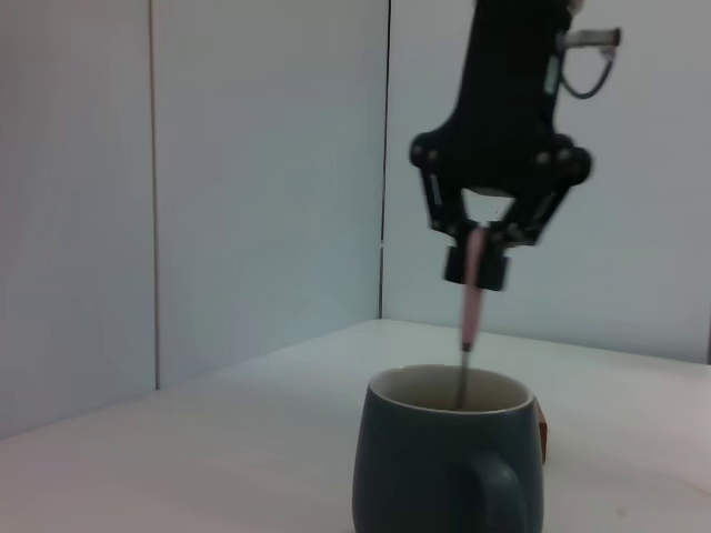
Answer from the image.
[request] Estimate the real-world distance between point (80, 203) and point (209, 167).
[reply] Around 14.3 cm
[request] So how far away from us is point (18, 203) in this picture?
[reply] Around 47.9 cm
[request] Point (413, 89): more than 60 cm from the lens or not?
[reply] Yep
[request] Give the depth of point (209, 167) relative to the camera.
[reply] Around 63.3 cm
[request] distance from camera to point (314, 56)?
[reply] Around 76.2 cm
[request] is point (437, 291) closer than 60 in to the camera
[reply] Yep
